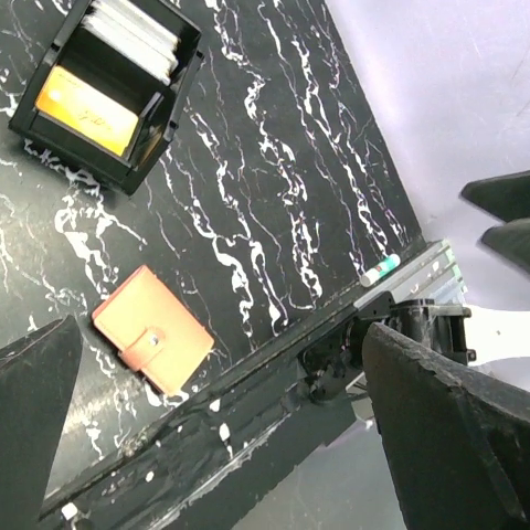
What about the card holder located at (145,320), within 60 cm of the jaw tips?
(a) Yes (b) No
a
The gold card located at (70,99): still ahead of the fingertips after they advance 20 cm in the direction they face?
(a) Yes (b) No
a
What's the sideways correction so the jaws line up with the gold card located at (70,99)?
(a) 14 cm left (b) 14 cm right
a
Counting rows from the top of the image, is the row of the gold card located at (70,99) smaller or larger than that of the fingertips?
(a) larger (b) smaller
b
